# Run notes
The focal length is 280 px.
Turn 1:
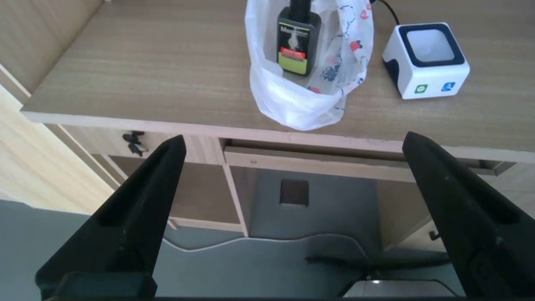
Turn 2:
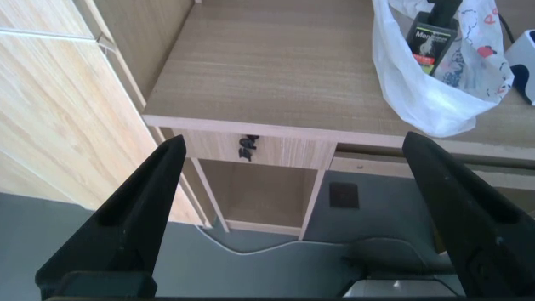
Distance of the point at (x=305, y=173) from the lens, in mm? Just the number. 1005
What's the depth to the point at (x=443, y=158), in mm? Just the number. 108
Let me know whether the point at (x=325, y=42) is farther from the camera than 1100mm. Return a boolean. False
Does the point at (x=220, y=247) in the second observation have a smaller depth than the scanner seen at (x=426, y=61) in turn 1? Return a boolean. False
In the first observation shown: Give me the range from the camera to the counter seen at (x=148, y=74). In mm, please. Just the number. 511
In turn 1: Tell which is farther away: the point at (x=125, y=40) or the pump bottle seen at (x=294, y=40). point at (x=125, y=40)
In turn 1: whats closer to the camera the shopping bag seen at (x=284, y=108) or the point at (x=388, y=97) shopping bag seen at (x=284, y=108)
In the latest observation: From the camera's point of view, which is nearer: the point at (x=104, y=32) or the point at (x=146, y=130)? point at (x=104, y=32)
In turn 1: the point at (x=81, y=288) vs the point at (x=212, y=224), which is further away point at (x=212, y=224)
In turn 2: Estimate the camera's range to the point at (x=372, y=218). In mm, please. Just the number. 1111
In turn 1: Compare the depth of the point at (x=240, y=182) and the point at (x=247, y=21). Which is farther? point at (x=240, y=182)
